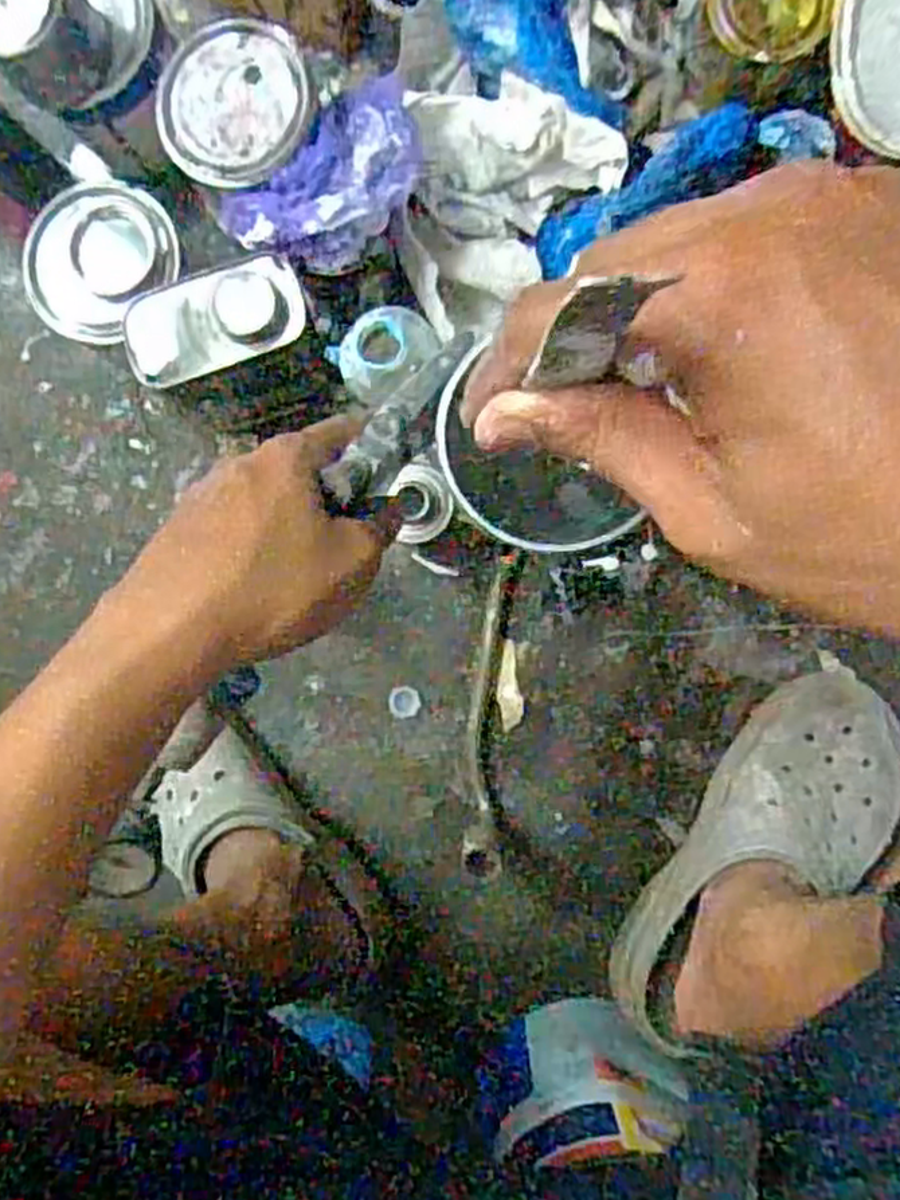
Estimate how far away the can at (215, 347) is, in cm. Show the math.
Edge pixels: (130, 370), (311, 315)
Real size: about 13.1 cm
Apparent size = sqrt((311 - 130)^2 + (370 - 315)^2) = 189 px
Focal length: about 960 px
Distance from the camera = focal length * real size / apparent size = 960 * 13.1 / 189 = 66.5 cm
